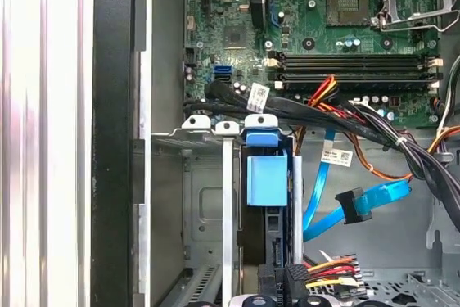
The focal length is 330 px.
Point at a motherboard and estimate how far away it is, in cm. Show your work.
Position in the image: (282, 22)
Edges: (185, 41), (438, 41)
Size in the image = 438 - 185 = 253 px
Actual size ≈ 24.3 cm
Distance from the camera = focal length * actual size / size in the image = 330 * 24.3 / 253 = 31.7 cm
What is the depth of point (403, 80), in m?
0.282
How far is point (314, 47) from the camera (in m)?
0.313
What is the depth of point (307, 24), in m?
0.314
